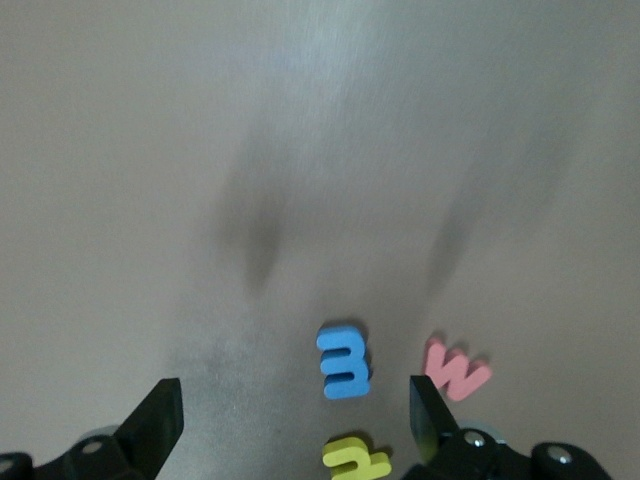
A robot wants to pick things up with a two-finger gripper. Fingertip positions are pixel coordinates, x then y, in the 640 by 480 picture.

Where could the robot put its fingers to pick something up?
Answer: [[426, 406], [470, 333]]

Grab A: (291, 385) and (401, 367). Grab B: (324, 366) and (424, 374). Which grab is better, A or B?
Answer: A

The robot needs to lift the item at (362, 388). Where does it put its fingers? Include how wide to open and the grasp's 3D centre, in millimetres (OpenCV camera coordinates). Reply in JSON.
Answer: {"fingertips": [[300, 367], [386, 353]], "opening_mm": 46, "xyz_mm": [11, 63, 205]}

